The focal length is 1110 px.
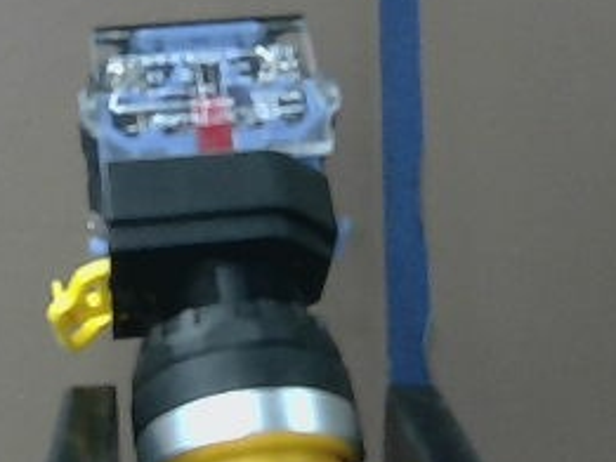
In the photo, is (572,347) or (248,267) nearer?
(248,267)

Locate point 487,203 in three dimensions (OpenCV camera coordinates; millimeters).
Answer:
(40, -6, 256)

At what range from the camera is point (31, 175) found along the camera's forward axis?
0.240 meters

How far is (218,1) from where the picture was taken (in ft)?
0.868

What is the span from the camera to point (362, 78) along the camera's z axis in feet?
0.862

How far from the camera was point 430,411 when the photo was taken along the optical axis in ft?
0.496

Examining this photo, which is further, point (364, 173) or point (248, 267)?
point (364, 173)

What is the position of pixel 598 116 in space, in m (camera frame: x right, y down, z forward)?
(0.068, -0.027, 0.269)

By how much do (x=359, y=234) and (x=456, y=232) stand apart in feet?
0.072

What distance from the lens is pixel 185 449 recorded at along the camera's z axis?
136 millimetres

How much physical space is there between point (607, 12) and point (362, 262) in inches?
3.70

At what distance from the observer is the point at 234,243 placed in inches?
5.82

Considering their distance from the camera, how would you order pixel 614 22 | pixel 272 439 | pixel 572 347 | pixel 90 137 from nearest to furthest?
1. pixel 272 439
2. pixel 90 137
3. pixel 572 347
4. pixel 614 22

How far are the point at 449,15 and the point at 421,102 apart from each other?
0.086 feet

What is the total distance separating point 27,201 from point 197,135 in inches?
3.66

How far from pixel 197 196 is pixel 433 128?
0.122 meters

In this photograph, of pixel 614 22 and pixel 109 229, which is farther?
pixel 614 22

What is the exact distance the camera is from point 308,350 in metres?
0.145

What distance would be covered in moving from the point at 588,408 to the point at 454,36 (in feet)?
0.303

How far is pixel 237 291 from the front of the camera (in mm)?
147

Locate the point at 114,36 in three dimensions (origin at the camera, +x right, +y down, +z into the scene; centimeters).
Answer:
(-2.9, -3.0, 16.5)

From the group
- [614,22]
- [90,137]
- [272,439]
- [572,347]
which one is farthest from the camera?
[614,22]

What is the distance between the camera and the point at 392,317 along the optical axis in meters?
0.242
